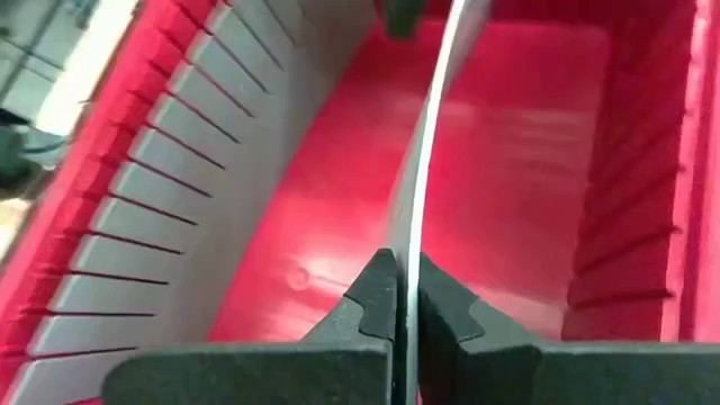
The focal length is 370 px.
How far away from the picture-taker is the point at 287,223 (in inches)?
16.55

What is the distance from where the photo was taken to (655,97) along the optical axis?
23.6cm

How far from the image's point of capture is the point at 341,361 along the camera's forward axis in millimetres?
36

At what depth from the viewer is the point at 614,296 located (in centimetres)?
22.6

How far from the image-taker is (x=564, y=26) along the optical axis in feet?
1.351

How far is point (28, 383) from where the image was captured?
24.7cm

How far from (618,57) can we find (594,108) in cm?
4.9

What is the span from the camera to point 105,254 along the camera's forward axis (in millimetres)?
274

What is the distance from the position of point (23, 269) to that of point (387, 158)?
32.7 cm

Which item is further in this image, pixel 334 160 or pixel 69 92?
pixel 69 92

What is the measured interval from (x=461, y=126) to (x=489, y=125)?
1.17 inches

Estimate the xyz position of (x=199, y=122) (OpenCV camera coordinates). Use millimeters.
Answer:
(-150, -72, 324)

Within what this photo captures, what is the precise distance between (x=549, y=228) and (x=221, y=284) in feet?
1.124

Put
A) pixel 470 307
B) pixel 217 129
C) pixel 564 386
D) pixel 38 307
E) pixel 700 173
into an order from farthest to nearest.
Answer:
pixel 217 129
pixel 38 307
pixel 700 173
pixel 470 307
pixel 564 386

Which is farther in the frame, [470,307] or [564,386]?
[470,307]

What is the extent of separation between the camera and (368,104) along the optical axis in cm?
45.2

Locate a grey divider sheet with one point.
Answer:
[424, 160]

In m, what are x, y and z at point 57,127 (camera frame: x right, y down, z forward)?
(-0.507, -0.122, 0.591)
